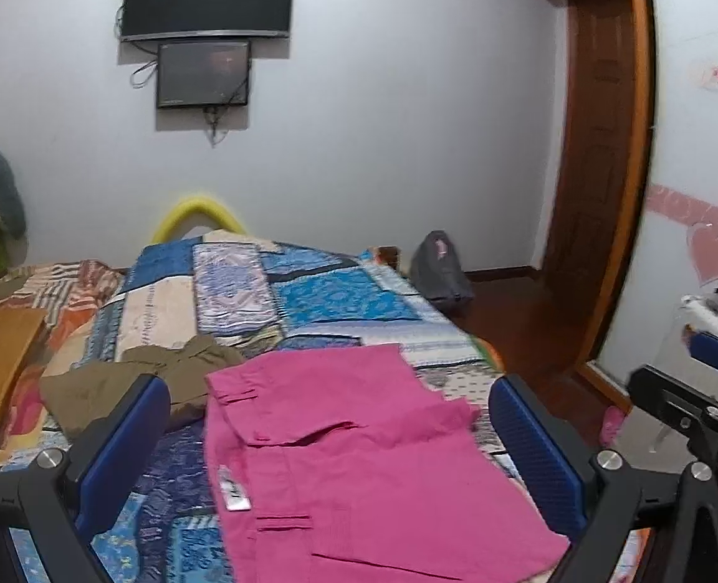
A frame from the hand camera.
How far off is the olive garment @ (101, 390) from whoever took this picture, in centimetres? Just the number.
47.1
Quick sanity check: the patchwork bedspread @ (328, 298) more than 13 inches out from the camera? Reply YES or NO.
YES.
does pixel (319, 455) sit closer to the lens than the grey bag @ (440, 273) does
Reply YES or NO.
YES.
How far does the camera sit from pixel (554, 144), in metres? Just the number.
2.173
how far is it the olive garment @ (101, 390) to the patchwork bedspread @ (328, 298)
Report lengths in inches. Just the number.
18.9
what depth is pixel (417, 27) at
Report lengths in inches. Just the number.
62.6
